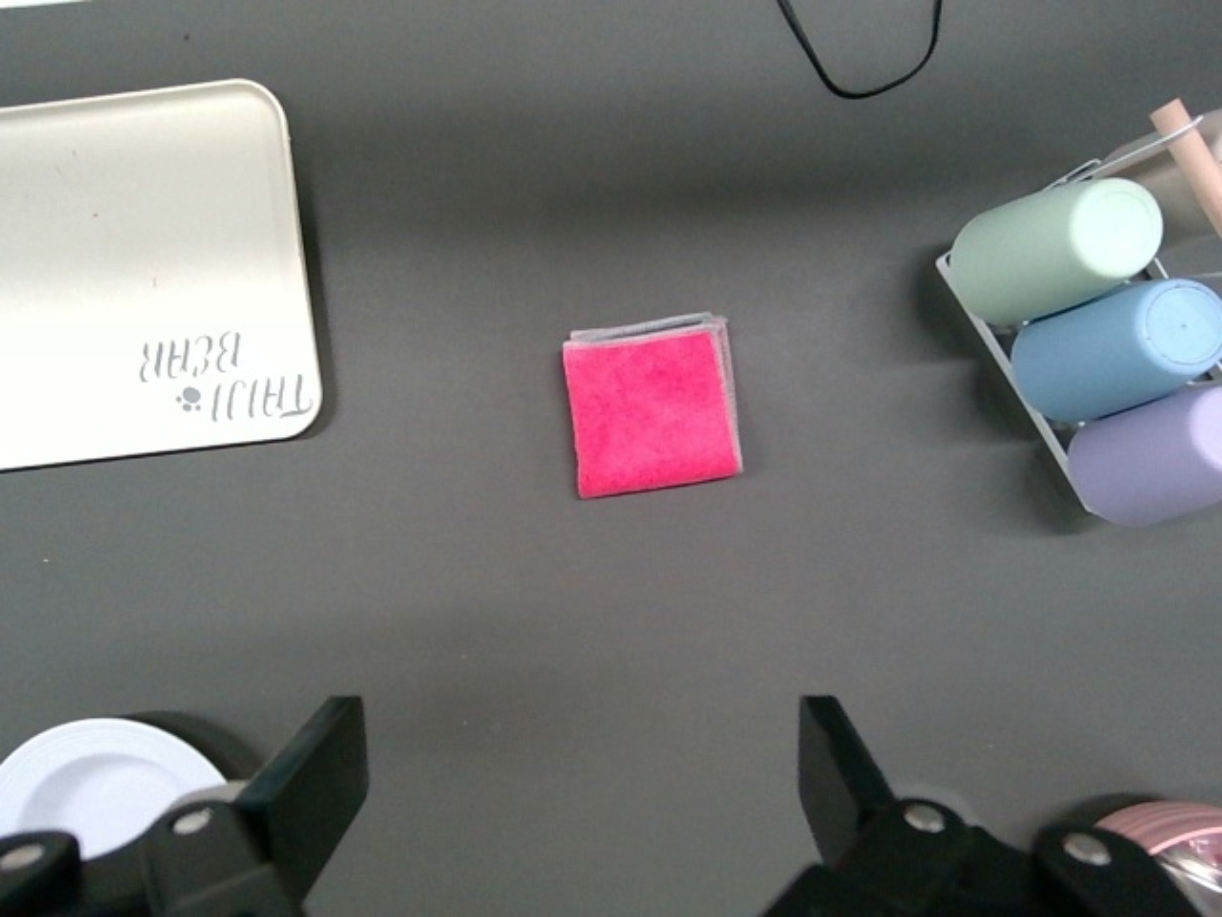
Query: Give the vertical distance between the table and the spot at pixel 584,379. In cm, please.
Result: 1.9 cm
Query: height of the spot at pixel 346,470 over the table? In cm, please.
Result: 0.0 cm
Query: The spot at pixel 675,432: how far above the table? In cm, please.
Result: 1.9 cm
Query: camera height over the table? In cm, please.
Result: 55.8 cm
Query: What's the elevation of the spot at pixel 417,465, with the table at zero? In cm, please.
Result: 0.0 cm
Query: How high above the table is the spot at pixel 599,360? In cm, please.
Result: 1.9 cm
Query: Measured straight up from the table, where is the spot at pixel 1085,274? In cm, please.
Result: 14.7 cm
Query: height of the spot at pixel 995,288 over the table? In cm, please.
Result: 8.8 cm
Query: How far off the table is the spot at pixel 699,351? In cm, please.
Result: 1.7 cm
